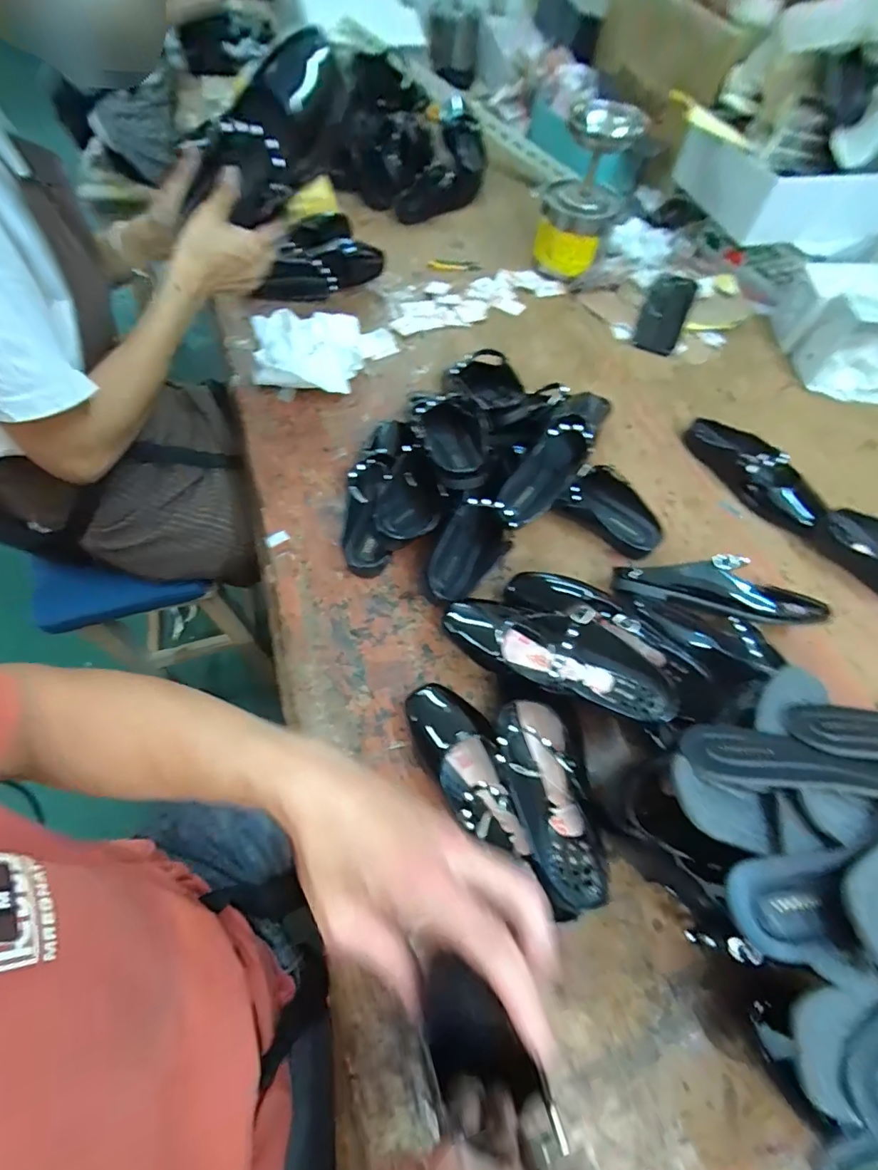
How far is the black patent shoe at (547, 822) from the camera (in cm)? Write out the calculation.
Opposite edges: (519, 699), (587, 911)
True size across the view ≈ 20.1 cm
Apparent size = √((587 − 519)² + (911 − 699)²) = 223 px
Focal length ≈ 490 px
Distance from the camera = focal length × true size / apparent size = 490 × 20.1 / 223 = 44.2 cm
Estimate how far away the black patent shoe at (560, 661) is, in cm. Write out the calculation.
Opposite edges: (443, 616), (678, 697)
True size across the view ≈ 25.3 cm
Apparent size = √((678 − 443)² + (697 − 616)²) = 249 px
Distance from the camera = focal length × true size / apparent size = 490 × 25.3 / 249 = 49.8 cm
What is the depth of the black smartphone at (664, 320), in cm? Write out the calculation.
Opposite edges: (678, 274), (647, 352)
True size across the view ≈ 14.9 cm
Apparent size = √((678 − 647)² + (352 − 274)²) = 84 px
Distance from the camera = focal length × true size / apparent size = 490 × 14.9 / 84 = 86.9 cm
